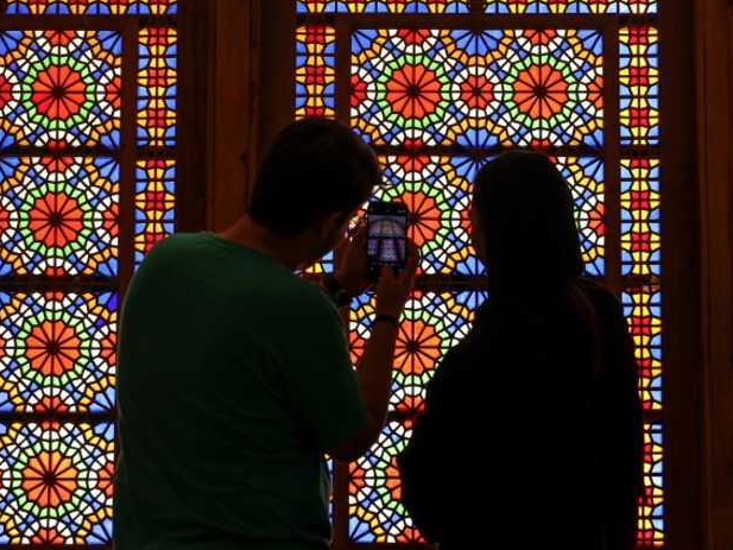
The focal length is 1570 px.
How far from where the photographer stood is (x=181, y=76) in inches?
146

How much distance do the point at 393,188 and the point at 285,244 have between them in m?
1.72

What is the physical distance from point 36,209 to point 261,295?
196 centimetres

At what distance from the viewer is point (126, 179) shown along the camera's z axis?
3688 mm

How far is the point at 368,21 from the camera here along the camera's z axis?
369cm

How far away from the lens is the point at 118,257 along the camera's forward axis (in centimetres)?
368

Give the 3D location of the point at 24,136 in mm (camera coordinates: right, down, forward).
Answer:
(-798, -326, 3727)

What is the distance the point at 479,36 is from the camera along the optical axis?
369cm

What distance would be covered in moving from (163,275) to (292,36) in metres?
1.90

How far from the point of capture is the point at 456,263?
12.0 feet

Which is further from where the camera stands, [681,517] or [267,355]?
[681,517]

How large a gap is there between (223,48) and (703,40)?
43.8 inches

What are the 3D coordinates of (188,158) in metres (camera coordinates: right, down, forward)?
(-0.41, -0.27, 3.69)

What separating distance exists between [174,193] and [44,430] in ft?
2.03

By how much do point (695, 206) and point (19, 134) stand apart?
1.59 meters

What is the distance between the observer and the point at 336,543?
11.8 ft

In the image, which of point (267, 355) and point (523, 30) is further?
point (523, 30)

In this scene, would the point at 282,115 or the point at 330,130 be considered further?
the point at 282,115

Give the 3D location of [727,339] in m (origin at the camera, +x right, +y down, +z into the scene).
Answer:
(0.82, 0.15, 3.52)

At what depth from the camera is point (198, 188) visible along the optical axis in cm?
368

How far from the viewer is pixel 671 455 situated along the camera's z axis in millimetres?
3590
